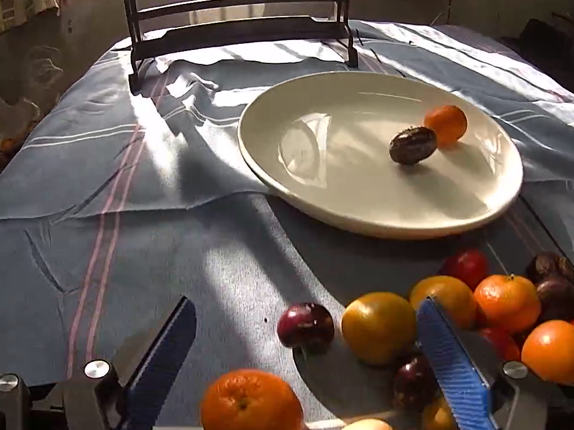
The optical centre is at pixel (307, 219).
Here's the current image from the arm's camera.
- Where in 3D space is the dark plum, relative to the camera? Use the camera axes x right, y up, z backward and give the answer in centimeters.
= 0.0, -5.7, -16.3
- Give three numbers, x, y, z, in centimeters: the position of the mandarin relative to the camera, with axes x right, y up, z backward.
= 13.2, 8.3, -29.7
